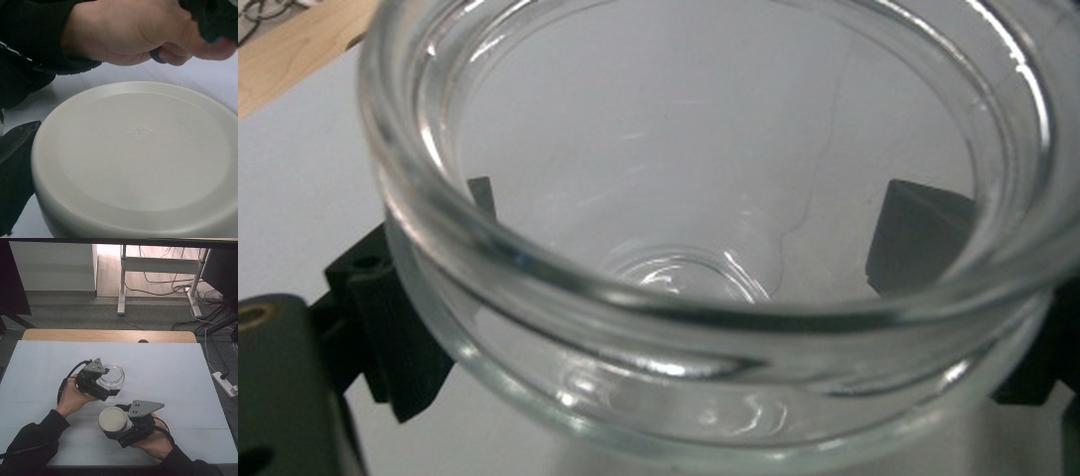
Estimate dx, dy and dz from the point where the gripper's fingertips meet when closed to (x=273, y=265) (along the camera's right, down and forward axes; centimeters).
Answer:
(-17.6, 1.6, 8.2)

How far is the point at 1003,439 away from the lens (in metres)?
0.152

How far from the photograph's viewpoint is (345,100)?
0.825 ft

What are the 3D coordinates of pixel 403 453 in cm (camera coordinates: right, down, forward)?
(-9.0, 7.5, 15.0)

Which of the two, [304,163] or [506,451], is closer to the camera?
[506,451]

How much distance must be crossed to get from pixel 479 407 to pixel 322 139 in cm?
18.1

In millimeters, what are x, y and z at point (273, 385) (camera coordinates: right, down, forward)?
(-51, 19, 56)

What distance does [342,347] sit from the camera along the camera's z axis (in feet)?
0.228

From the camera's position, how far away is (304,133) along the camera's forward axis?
0.235 m

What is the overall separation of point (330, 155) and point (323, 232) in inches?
2.08

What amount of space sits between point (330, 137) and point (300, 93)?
0.048 m

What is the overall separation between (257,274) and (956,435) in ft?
0.949

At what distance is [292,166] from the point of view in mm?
222

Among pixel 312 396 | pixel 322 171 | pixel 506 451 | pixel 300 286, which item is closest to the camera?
pixel 312 396

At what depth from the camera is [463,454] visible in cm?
15.0

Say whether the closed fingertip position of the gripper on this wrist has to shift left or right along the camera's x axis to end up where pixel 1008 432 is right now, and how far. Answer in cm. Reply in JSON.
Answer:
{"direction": "right", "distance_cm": 12.0}

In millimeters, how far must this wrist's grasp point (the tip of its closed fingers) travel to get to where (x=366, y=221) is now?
174

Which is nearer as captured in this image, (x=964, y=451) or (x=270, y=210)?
(x=964, y=451)

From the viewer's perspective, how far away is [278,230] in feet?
0.653

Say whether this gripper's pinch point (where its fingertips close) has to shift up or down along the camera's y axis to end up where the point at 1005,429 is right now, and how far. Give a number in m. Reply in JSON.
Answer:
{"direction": "down", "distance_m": 0.074}

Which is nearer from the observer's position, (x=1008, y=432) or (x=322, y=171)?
(x=1008, y=432)

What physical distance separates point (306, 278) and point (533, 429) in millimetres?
124

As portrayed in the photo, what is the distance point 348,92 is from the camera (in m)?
0.255

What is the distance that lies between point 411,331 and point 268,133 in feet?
0.816

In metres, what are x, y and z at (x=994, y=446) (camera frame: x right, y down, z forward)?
(0.119, 0.074, 0.152)

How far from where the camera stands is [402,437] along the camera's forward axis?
15.2 cm

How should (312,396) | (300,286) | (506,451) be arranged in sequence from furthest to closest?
(300,286) > (506,451) > (312,396)
